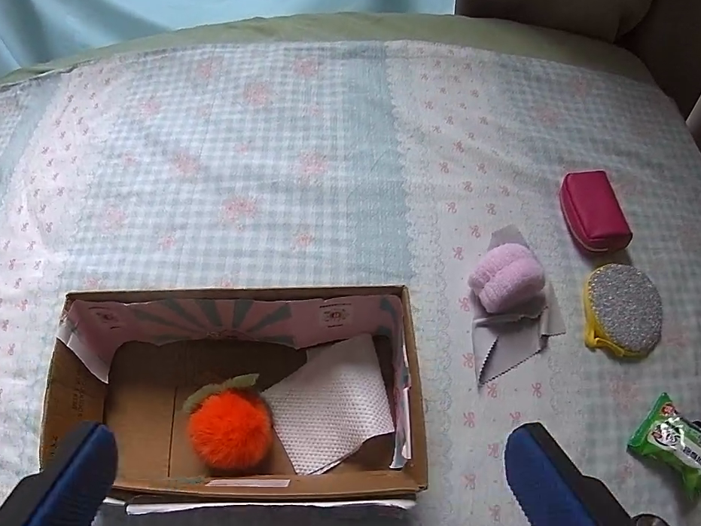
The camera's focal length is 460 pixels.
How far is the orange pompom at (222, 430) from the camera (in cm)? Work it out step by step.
Real size: about 7.4 cm
Opposite edges: (187, 430), (272, 430)
Apparent size = 272 - 187 = 85 px
Distance from the camera = focal length * real size / apparent size = 460 * 7.4 / 85 = 40.0 cm
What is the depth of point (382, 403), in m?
0.40
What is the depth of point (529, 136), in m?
0.55
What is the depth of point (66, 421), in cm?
37.1
